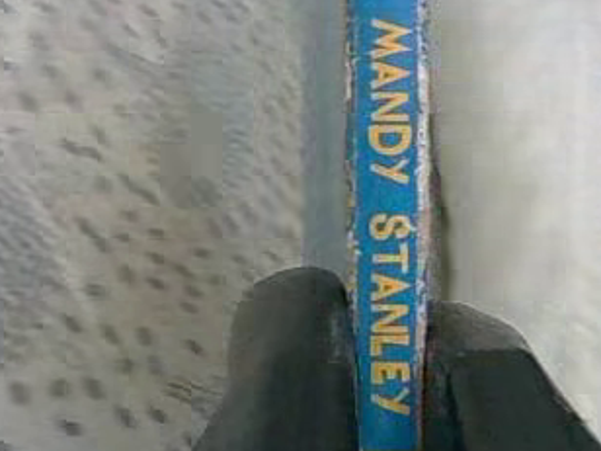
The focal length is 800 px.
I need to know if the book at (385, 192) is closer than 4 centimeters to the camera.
No.

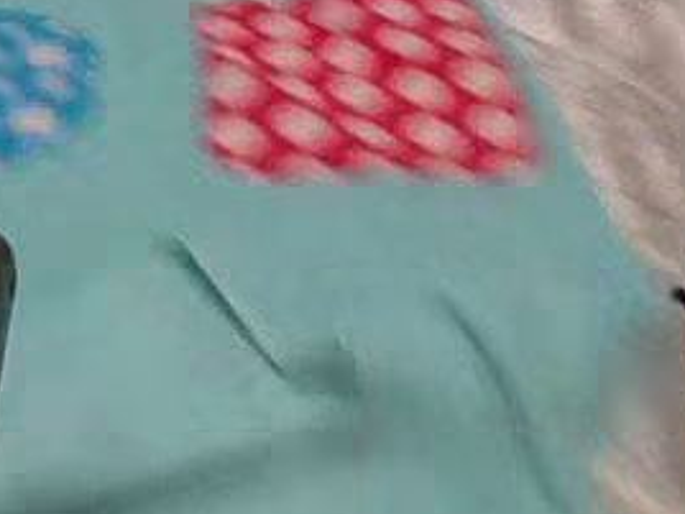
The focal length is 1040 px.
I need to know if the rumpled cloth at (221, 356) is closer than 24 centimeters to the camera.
No.

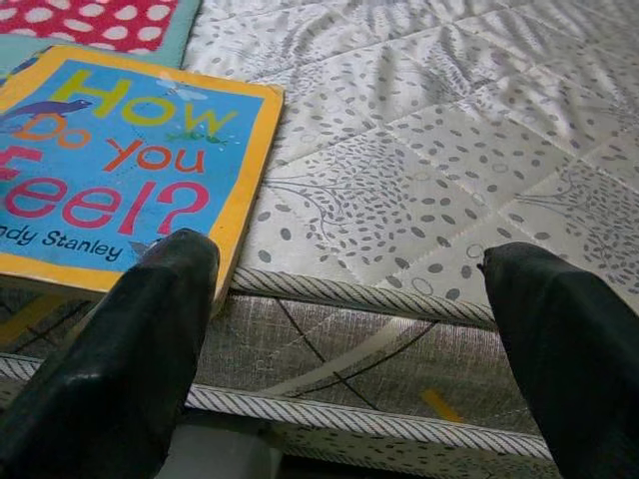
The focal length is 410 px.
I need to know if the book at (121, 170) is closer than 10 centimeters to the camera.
No.

